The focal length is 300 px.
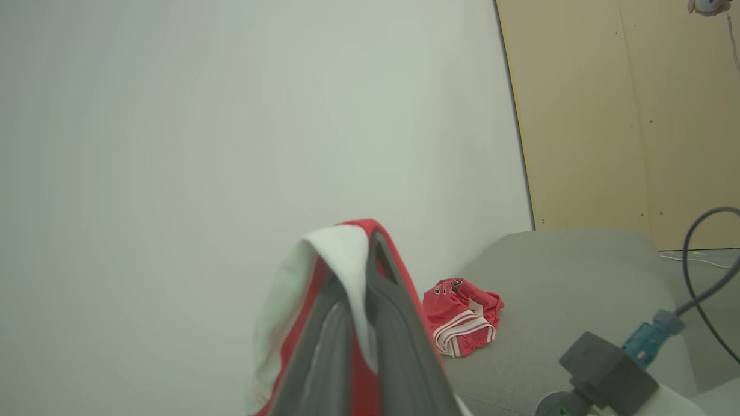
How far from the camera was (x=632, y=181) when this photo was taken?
4.575 feet

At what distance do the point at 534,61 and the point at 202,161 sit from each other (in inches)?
63.16

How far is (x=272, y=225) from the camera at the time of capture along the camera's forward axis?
1.908 ft

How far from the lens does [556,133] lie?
151.8 cm

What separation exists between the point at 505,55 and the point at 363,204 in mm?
1244

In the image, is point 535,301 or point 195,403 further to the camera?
point 535,301

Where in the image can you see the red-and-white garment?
[337,246]

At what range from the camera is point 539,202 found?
1617 mm

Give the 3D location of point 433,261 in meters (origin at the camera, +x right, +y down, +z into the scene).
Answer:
(0.207, 0.175, 0.958)

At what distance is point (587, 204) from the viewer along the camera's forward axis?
4.958 feet

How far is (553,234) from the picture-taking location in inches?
45.21

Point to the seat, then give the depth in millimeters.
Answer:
[560, 279], 741 millimeters

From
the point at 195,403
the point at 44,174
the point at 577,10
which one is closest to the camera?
the point at 44,174

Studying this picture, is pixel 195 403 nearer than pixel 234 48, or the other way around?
pixel 195 403

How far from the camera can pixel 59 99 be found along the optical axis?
35.6 cm

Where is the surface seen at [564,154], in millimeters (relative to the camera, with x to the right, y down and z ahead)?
(1023, -281, 1523)

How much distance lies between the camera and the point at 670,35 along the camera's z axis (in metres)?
1.164

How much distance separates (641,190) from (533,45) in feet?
2.894

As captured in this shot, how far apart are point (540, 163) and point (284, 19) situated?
4.886 ft
